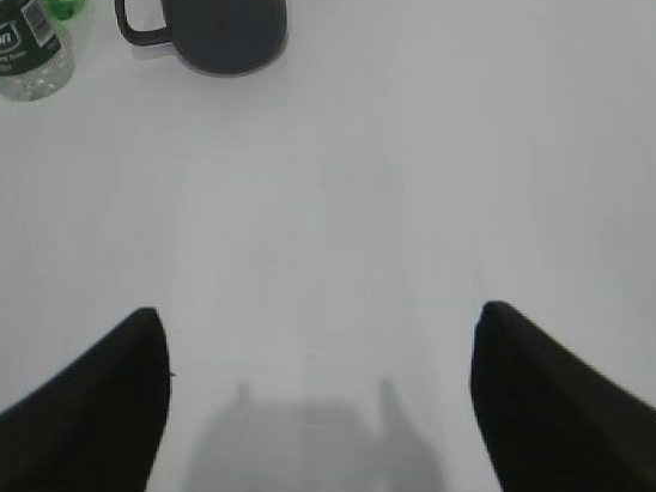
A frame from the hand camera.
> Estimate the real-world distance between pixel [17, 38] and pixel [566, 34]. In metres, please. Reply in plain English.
They're about 0.372 metres apart.
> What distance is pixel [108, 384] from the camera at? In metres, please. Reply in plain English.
It's about 0.092 metres away.
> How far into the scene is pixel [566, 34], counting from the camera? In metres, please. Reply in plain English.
Estimated at 0.427 metres.
